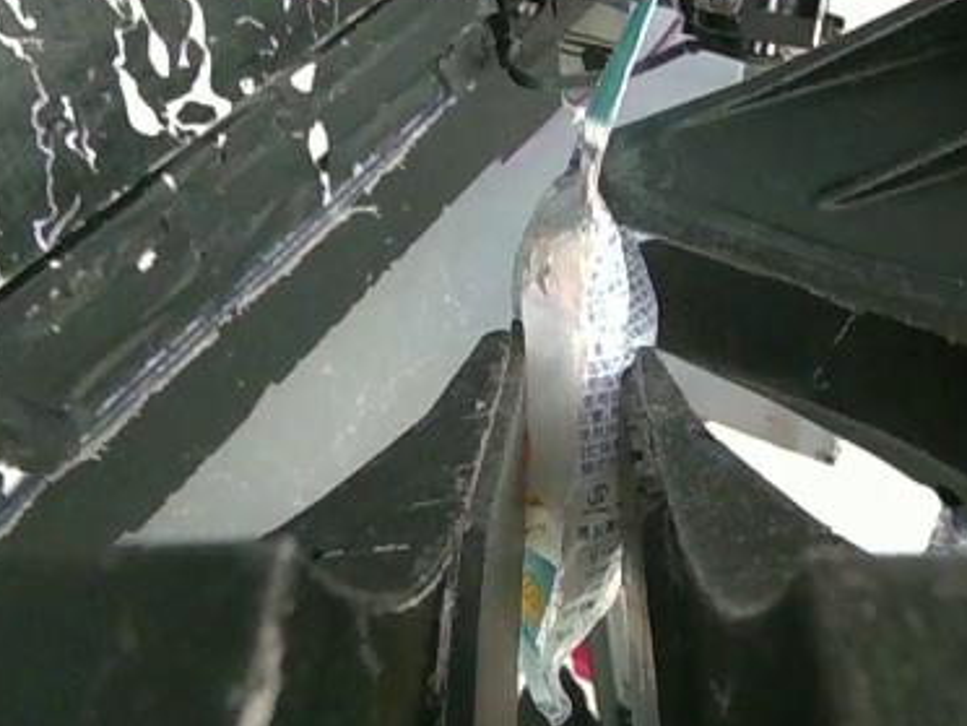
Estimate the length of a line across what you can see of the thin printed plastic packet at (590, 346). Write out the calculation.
Physical size ≈ 1.5 cm
Edge pixels: (526, 344), (638, 348)
Size in the image = √((638 − 526)² + (348 − 344)²) = 112 px
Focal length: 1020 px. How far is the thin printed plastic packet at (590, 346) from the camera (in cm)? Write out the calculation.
Distance = focal length × physical size / size in the image = 1020 × 1.5 / 112 = 13.7 cm
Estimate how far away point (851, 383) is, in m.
0.192
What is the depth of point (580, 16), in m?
0.577
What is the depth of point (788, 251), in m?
0.149
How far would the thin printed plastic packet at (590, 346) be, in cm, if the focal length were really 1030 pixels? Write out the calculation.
Distance = focal length × physical size / size in the image = 1030 × 1.5 / 112 = 13.8 cm
